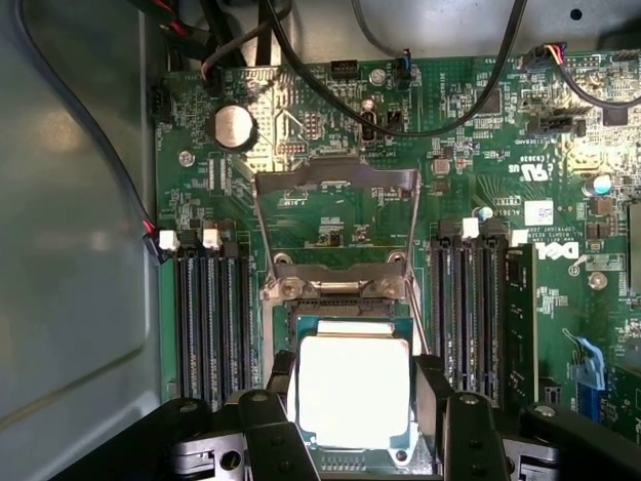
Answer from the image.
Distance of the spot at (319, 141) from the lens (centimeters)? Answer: Depth: 19.6 cm.
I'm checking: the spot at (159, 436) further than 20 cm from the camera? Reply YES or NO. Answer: NO.
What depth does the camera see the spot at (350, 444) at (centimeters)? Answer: Looks like 13.6 cm.
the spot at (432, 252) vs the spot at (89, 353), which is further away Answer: The spot at (432, 252) is further away.
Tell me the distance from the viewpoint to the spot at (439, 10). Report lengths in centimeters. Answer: Close to 20.7 cm.
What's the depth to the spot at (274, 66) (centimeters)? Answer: 19.7 cm.
